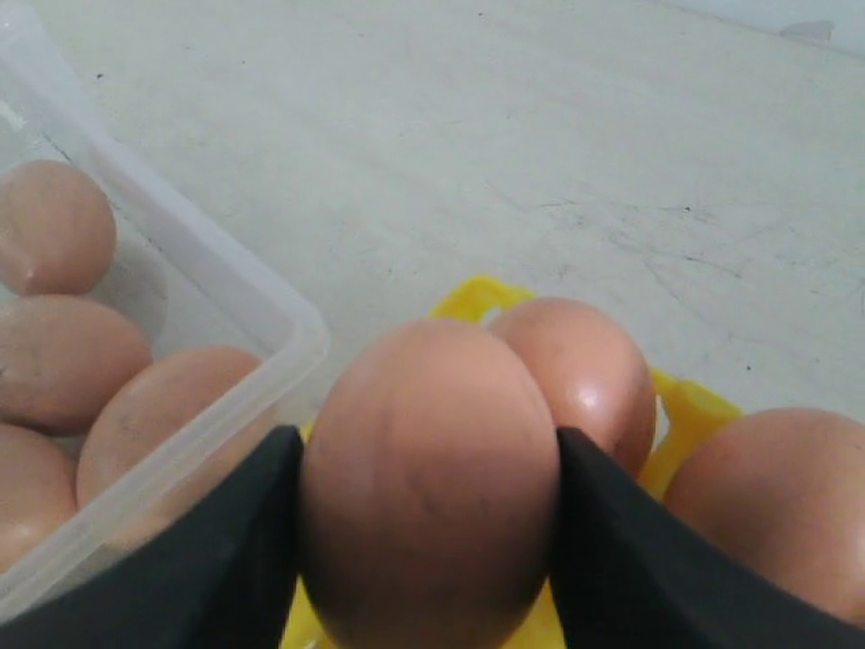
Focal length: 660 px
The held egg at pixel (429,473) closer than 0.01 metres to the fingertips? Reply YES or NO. NO
